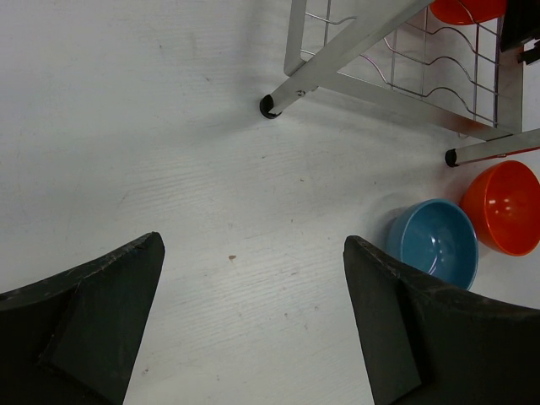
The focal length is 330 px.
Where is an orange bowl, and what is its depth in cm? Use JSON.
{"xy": [504, 207], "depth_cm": 42.0}
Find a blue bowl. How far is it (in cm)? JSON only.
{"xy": [434, 243], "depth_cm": 39.3}
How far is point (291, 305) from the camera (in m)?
0.33
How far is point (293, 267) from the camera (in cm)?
32.8
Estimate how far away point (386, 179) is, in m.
0.38
